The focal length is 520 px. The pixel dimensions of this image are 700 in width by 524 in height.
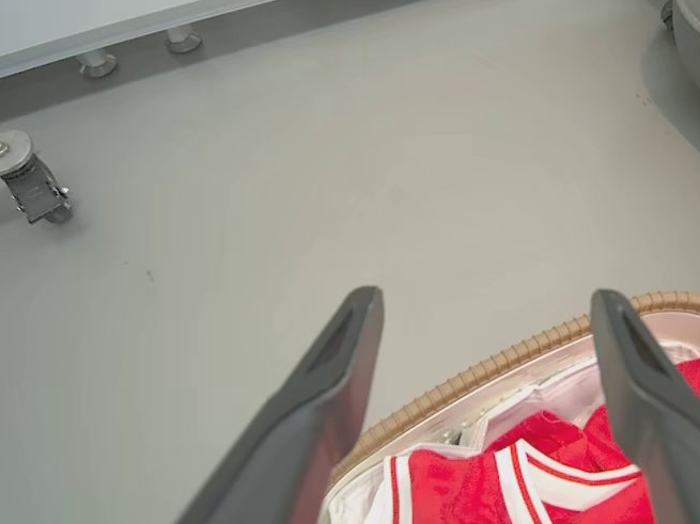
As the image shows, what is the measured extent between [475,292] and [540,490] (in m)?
0.25

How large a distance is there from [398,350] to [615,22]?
1.829ft

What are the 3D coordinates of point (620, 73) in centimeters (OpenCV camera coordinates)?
(34.0, -24.5, 62.4)

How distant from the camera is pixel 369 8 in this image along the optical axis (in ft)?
2.45

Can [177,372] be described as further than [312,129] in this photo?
No

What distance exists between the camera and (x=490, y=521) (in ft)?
0.81

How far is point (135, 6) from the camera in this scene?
635 millimetres

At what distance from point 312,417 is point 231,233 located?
19.69 inches

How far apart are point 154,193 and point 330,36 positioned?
0.31m

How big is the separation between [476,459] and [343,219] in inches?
13.27

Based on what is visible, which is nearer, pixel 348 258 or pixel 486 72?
pixel 348 258

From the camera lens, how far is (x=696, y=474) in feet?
0.20

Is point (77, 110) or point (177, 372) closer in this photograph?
point (177, 372)

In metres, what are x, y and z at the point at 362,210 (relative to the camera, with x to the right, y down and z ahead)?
(0.016, -0.053, 0.562)

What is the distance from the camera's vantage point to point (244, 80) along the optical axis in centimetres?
69.5

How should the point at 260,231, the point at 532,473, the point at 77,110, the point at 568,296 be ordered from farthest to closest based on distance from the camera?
the point at 77,110, the point at 260,231, the point at 568,296, the point at 532,473

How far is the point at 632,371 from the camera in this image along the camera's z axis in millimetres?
83

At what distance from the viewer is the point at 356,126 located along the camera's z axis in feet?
2.06

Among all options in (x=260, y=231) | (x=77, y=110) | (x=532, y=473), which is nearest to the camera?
(x=532, y=473)

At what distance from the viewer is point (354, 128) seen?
62.8 cm

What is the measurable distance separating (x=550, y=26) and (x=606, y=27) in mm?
76

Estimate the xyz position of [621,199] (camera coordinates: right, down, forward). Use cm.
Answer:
(29.1, -7.2, 52.4)

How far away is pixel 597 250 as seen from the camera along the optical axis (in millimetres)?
493
